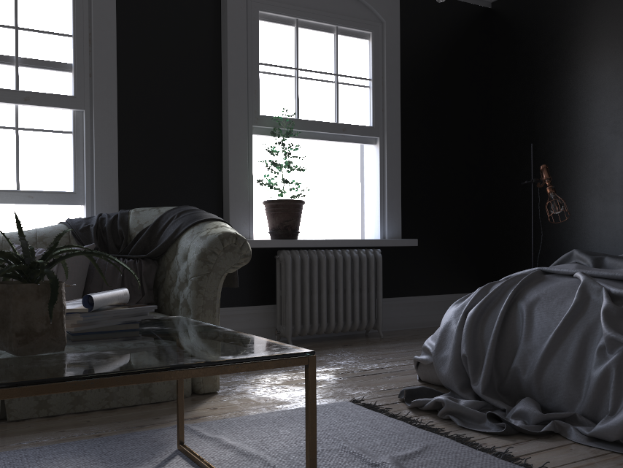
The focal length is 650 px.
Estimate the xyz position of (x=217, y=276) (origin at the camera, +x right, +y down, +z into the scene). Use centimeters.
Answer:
(-55, 25, 374)

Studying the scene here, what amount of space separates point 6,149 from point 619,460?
432cm

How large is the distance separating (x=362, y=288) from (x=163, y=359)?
432 centimetres

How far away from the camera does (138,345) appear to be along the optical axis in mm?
1876

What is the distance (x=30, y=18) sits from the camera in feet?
15.5

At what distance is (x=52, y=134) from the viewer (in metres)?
4.85

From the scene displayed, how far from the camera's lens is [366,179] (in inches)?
262

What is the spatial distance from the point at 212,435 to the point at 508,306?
1707 mm

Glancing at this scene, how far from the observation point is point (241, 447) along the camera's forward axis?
8.77 ft

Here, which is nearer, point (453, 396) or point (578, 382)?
point (578, 382)

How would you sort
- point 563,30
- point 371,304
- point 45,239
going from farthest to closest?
point 563,30, point 371,304, point 45,239

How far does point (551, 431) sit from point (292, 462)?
3.99ft

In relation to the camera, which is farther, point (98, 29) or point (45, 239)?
point (98, 29)

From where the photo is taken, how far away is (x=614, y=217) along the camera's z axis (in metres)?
5.98

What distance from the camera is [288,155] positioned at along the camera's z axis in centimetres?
551

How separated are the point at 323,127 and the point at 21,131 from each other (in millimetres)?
2584

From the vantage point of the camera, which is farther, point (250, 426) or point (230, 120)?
point (230, 120)

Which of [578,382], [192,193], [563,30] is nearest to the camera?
[578,382]

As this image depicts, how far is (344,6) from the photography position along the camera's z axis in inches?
243

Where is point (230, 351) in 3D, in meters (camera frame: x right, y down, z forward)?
(-0.22, 0.32, 1.76)

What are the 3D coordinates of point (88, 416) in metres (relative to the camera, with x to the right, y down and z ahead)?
(-1.13, 0.93, 3.23)

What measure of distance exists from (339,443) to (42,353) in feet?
4.71

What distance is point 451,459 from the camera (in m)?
2.54
